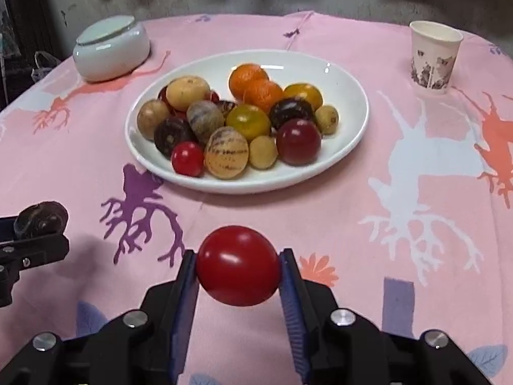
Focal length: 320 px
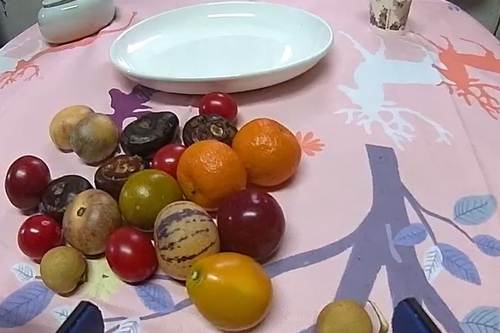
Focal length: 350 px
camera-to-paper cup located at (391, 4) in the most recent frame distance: 391 mm.
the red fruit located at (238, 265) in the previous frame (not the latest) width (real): 31 mm.
